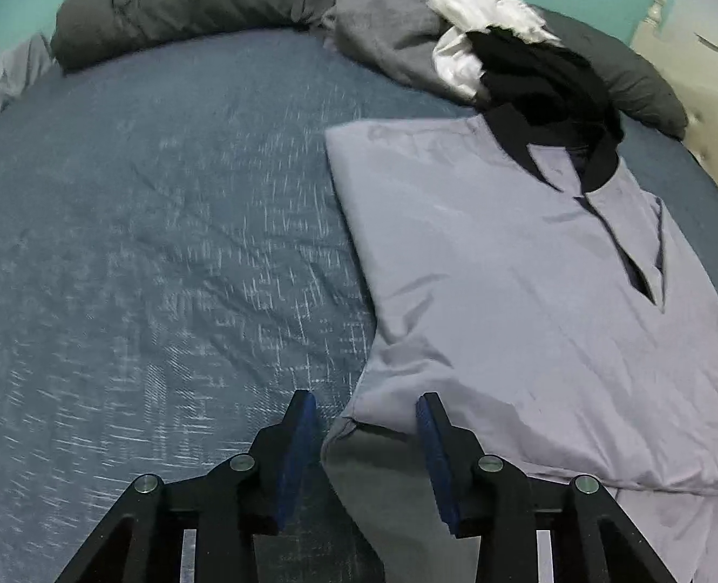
Query: Measure the straight-line distance from the blue bed located at 148,240 to the lavender garment located at 526,294.
Result: ~237 mm
Query: Now find how far the surface at 415,344 is from the surface at 500,235.
Result: Roughly 105 mm.
Query: does the lavender garment located at 526,294 exceed 330 mm in distance from the camera
Result: no
Query: What's the length of the vector from the surface at 188,394 to the surface at 400,73?
Result: I get 409 mm.
Query: In terms of depth, which comes first from the camera: the surface at 188,394 or the blue bed located at 148,240?
Result: The surface at 188,394 is closer.
Query: How far away from the viewer does the surface at 415,344 sit?
Result: Estimated at 160 mm.
Query: Does the camera see the surface at 296,84 from a shorter distance than the surface at 500,235?
Result: no
